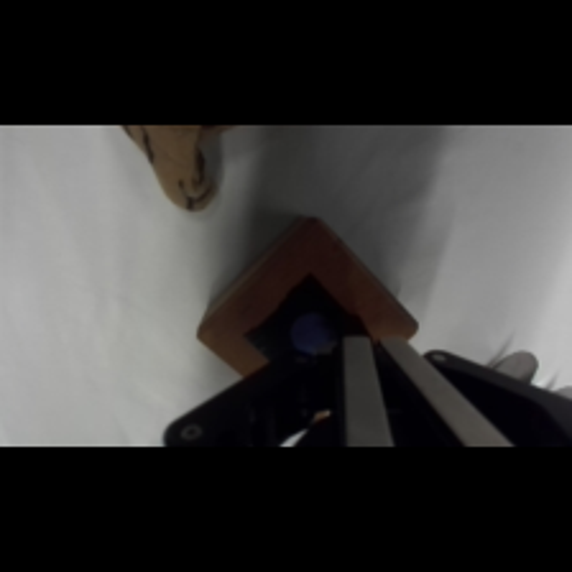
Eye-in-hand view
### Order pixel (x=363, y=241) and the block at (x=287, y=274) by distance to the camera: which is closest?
the block at (x=287, y=274)

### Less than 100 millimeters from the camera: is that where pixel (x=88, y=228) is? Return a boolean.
false

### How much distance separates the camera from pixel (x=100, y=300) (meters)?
0.190 meters

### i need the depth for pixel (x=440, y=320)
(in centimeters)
21.6 centimeters

